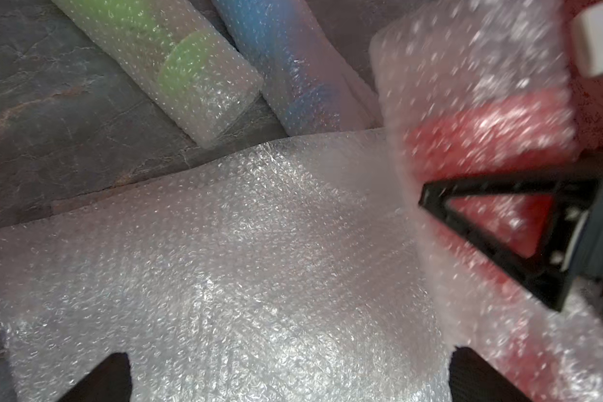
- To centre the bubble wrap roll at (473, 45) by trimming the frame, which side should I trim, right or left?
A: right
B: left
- B: left
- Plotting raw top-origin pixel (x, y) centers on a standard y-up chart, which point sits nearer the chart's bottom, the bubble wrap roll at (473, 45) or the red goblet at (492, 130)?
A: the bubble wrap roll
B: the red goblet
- A: the bubble wrap roll
